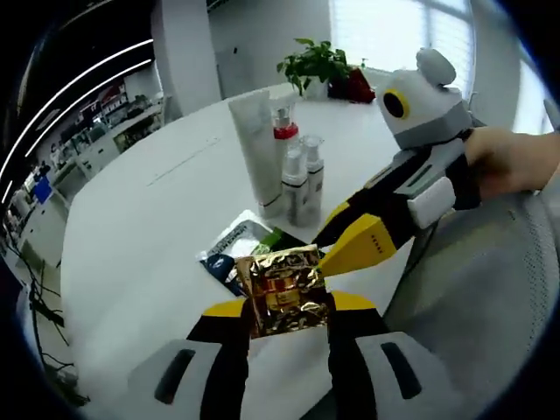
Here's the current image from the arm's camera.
Query: How far is the spot at pixel x=197, y=353 to the spot at pixel x=234, y=83 (millimeters)? Roughly is fine. Digits only.
Result: 3677
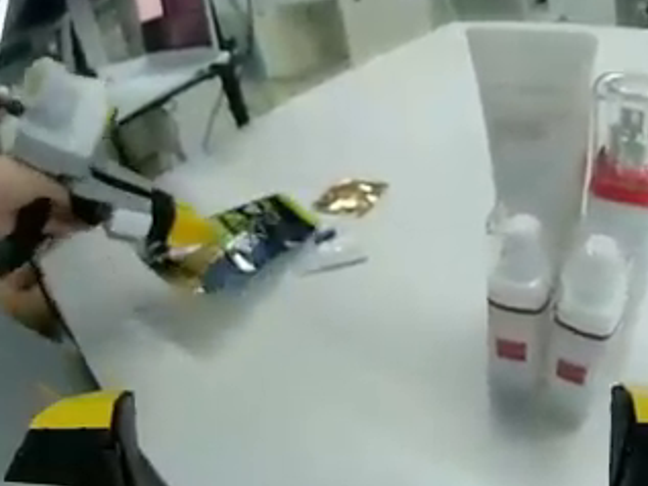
Query: How far is the spot at pixel x=58, y=299 to the spot at pixel x=68, y=82 (millimeters)? Roughly is fine. Digits only.
Result: 300
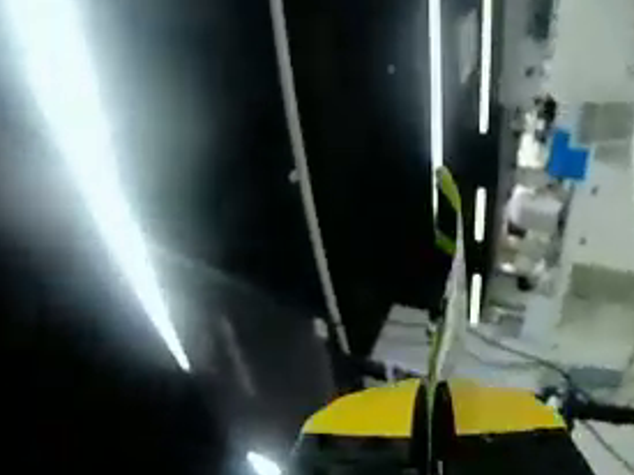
Query: How far is the spot at pixel x=65, y=49 to the spot at pixel x=217, y=141 (millimeters)? Roughly is fine. Digits only.
Result: 1112
